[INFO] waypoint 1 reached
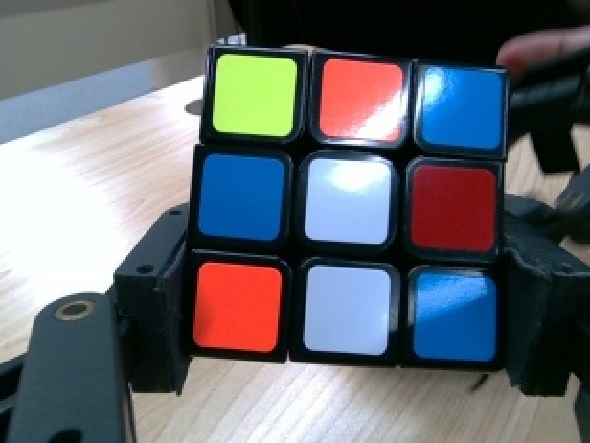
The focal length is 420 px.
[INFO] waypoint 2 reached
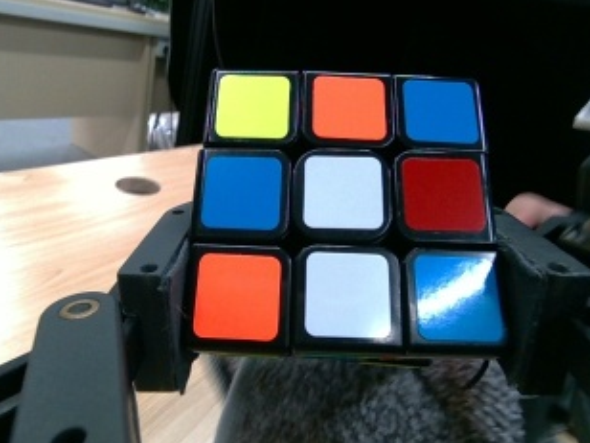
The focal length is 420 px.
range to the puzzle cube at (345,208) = 8.6 cm
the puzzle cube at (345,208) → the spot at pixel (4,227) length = 35.9 cm
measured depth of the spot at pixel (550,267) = 7.3 cm
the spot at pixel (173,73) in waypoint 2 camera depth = 158.8 cm
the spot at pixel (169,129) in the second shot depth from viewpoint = 196.0 cm
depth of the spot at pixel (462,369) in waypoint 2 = 13.5 cm
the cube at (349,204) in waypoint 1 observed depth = 8.4 cm
